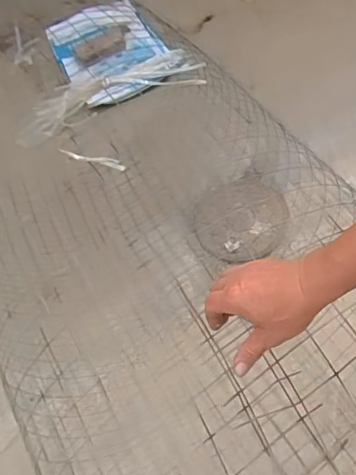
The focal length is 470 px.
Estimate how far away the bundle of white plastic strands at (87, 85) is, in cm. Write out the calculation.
Opposite edges: (16, 132), (206, 63)
True span ≈ 38.4 cm
Apparent span = sqrt((206 - 16)^2 + (132 - 63)^2) = 202 px
Distance from the camera = focal length * true span / apparent span = 470 * 38.4 / 202 = 89.3 cm
